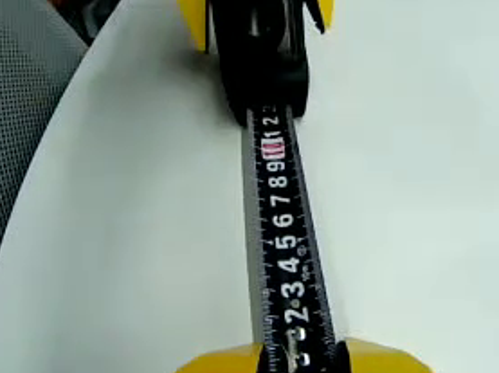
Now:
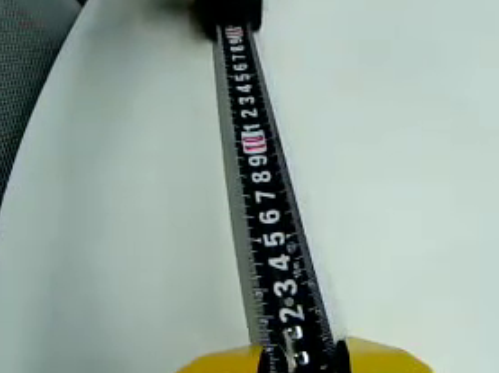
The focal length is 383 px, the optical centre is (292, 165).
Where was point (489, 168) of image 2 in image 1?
out of view
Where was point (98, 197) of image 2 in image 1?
[92, 339]
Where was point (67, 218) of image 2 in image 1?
[57, 359]
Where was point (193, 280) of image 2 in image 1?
out of view
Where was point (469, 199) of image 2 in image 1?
out of view
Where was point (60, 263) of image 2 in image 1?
out of view
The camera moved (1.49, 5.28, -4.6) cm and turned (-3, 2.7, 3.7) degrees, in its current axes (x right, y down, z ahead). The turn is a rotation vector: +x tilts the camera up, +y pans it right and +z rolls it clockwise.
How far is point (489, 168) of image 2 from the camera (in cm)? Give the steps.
In image 1: out of view, so can't triangulate
Depth ≈ 17.2 cm
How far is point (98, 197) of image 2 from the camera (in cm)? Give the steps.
In image 1: (92, 339)
Lens distortion: too large to triangulate
Depth ≈ 17.4 cm
